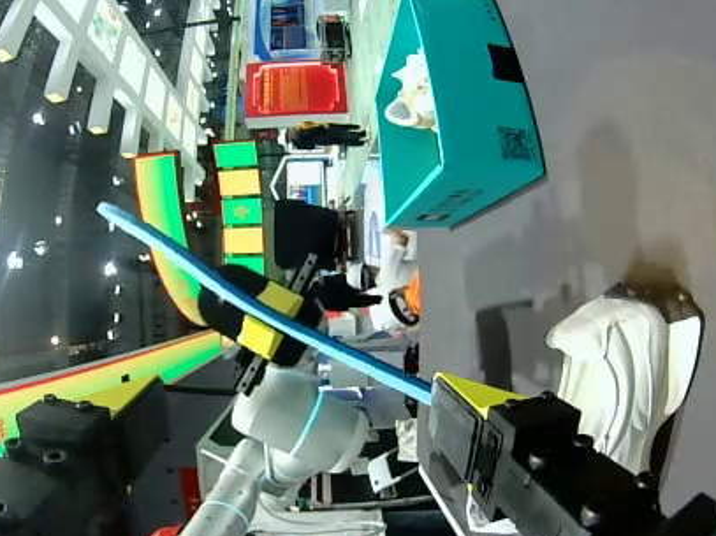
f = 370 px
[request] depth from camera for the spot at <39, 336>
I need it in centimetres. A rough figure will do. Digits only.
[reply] 448
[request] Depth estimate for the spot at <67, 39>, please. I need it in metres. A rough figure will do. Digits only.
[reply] 4.02
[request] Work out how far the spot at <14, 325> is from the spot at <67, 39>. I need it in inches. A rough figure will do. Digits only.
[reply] 198
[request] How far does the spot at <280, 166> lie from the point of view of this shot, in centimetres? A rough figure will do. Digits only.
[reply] 791
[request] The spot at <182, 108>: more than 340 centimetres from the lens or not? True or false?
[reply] True
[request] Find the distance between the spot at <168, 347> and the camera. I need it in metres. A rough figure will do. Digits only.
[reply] 7.29
